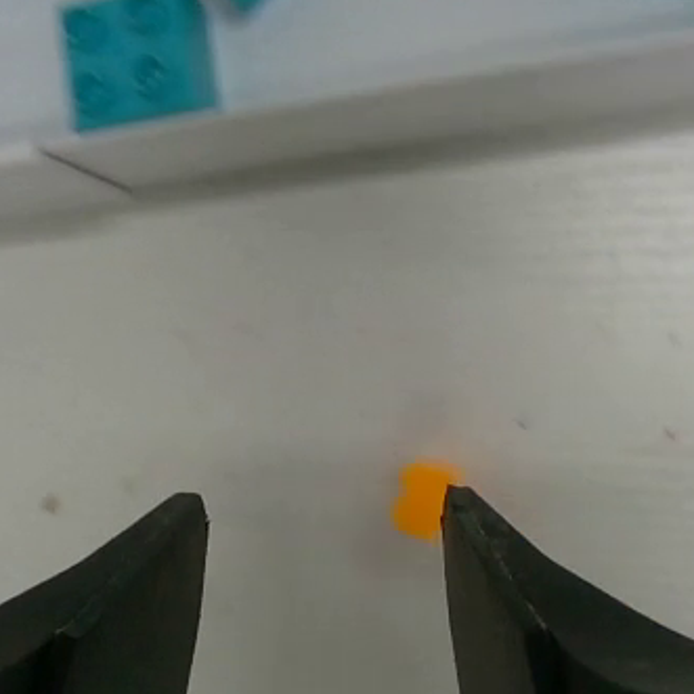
Input: If this photo were flipped top-to-bottom, on which side would the teal brick at (135, 45) appear, right or left?
Output: left
Input: Which way should the camera turn, right or left, for the teal brick at (135, 45) to still be visible after whatever is at the centre of the current view has left the frame?
Output: left
